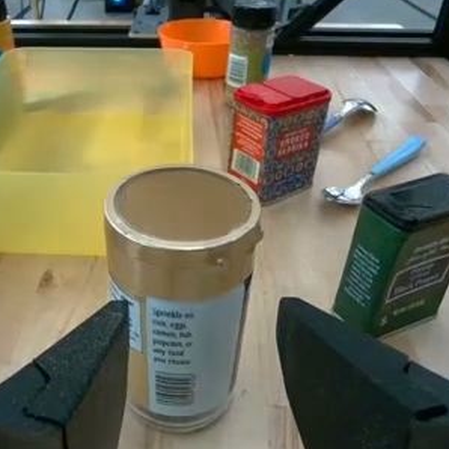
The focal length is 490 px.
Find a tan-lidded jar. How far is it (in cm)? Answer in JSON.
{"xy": [180, 297], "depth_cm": 17.5}
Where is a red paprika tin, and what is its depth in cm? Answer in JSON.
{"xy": [276, 139], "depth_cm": 35.1}
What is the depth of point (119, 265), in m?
0.178
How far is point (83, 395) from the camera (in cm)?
6.7
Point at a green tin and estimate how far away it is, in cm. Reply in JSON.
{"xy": [409, 252], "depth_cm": 23.7}
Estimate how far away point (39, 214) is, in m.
0.307
